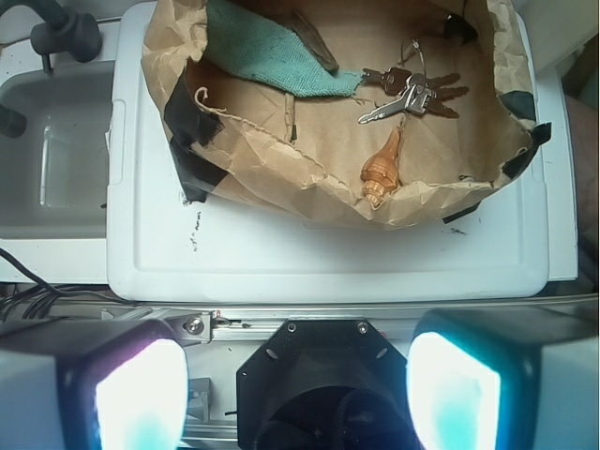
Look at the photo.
At what distance from the camera does the white tray located at (309, 258) appear?
About 28.3 cm
The point at (517, 55) is how far from the camera?
About 17.8 cm
Depth estimate for the point at (471, 293), please.
About 27.9 cm
What is the distance between the camera and the point at (18, 48)?
About 30.7 cm
Tell me how far it is between the white tray located at (309, 258) and the point at (18, 48).
About 39.9 cm
